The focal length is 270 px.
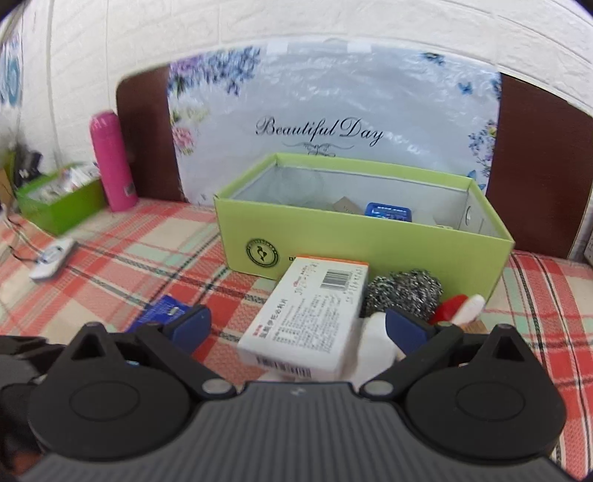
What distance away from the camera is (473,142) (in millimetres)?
281

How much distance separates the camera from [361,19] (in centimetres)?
26.3

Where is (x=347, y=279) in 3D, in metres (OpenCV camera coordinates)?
(0.039, 0.031, 0.213)

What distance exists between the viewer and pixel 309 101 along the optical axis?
322 mm

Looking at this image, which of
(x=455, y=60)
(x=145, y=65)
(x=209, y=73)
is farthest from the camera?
(x=145, y=65)

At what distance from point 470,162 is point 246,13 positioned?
0.37 meters

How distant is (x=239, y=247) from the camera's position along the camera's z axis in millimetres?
272

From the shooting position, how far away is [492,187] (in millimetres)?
299

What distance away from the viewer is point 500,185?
294 mm

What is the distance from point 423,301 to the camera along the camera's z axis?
0.619 ft

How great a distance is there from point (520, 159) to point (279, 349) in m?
0.37

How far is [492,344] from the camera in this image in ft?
0.22

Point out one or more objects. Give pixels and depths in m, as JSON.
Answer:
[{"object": "barcode", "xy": [337, 280], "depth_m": 0.214}, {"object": "steel-wool scourer", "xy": [403, 292], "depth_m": 0.193}]

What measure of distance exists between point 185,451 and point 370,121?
1.153ft

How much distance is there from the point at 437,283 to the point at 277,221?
0.480 feet

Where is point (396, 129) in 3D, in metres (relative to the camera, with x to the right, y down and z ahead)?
(0.123, -0.137, 0.308)

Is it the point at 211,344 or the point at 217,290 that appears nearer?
the point at 211,344

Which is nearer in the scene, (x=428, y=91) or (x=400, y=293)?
(x=400, y=293)
